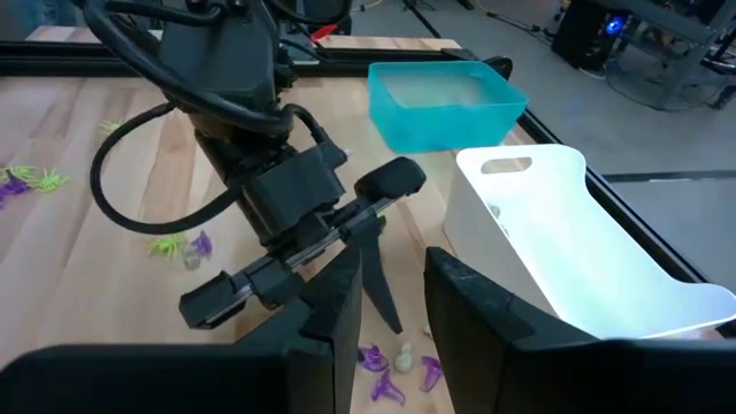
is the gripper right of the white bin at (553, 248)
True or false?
false
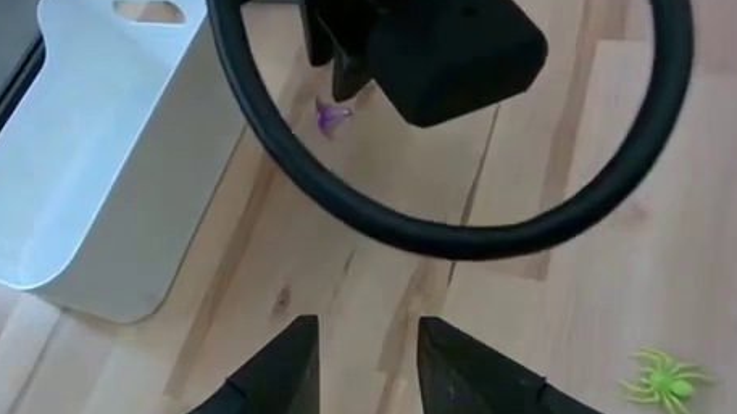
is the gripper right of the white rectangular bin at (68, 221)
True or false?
true
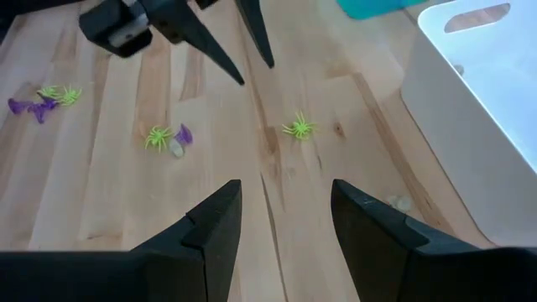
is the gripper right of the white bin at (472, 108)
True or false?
false
